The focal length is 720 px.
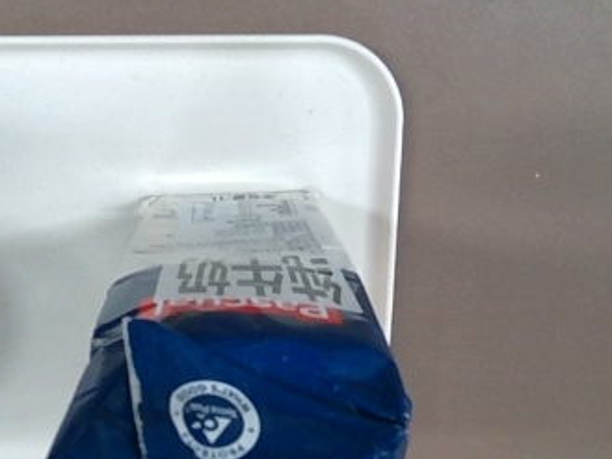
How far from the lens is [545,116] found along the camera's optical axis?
32.0 cm

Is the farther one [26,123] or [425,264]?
[425,264]

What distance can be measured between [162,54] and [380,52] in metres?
0.090

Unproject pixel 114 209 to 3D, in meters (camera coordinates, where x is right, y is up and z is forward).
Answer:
(-0.081, 0.009, 0.300)

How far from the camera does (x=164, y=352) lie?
0.475 feet

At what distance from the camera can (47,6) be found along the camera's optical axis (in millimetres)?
283

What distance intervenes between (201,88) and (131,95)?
0.029 m

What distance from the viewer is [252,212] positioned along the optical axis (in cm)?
27.2

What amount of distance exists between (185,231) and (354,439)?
4.88 inches

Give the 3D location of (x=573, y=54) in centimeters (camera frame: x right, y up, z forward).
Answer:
(11.2, 7.3, 31.5)

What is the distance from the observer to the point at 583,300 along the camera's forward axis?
343 millimetres

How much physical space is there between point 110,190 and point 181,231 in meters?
0.070

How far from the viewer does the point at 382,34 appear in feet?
0.993

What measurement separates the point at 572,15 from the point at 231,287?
0.691ft

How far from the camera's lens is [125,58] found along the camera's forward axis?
287 mm

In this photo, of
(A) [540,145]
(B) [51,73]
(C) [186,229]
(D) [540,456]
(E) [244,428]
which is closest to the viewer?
(E) [244,428]

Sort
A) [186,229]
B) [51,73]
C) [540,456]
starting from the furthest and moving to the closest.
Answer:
[540,456], [51,73], [186,229]

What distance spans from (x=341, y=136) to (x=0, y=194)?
5.71 inches

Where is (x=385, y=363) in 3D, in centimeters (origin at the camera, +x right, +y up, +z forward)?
(1.7, -2.8, 15.3)

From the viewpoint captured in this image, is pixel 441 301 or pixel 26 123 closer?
pixel 26 123

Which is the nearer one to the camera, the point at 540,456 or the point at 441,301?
the point at 441,301

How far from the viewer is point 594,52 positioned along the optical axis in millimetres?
316

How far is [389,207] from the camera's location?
0.314m
